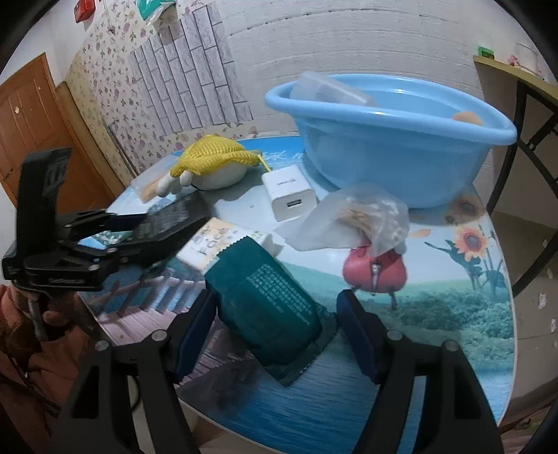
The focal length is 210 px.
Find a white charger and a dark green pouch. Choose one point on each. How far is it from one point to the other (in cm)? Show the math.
White charger: at (289, 196), depth ≈ 16.9 cm
Dark green pouch: at (269, 297), depth ≈ 11.4 cm
Difference across the image ≈ 6.7 cm
Depth difference = 16.9 − 11.4 = 5.5 cm
Total distance = √(difference across the image² + depth difference²) = √(6.7² + 5.5²) = 8.7 cm
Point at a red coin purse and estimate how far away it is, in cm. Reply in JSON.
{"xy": [375, 272], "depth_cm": 13.1}
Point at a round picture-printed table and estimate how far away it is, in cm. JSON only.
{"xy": [436, 314], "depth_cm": 9.8}
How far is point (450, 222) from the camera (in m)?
0.141
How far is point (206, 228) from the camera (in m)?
0.166
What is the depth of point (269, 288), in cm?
11.7
